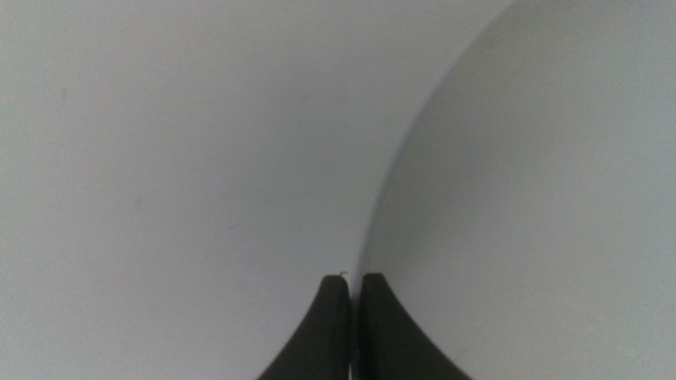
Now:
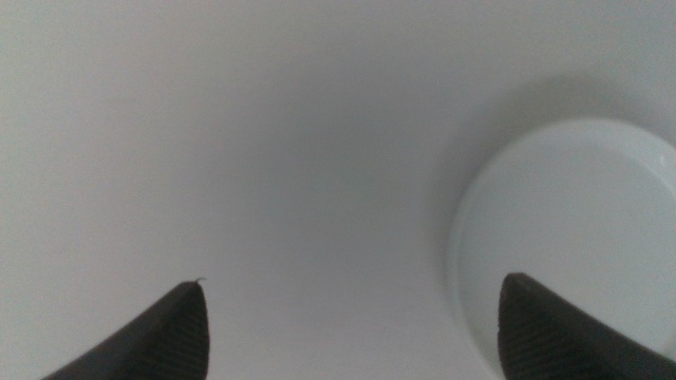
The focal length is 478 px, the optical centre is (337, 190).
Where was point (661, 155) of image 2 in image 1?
out of view
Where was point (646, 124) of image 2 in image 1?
out of view
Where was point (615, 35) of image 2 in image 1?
out of view
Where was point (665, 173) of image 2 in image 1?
out of view
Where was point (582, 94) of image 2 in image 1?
out of view
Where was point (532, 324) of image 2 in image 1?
on the gripper
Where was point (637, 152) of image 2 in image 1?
out of view
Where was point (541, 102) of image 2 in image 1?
out of view
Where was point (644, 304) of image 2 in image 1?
out of view
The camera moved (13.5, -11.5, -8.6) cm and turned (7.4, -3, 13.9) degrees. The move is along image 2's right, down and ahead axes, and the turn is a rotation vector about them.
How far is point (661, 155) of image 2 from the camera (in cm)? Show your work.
Match in image 1: out of view, so can't triangulate
Depth: about 32.1 cm
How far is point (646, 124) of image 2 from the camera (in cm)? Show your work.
Match in image 1: out of view, so can't triangulate
Depth: about 32.4 cm
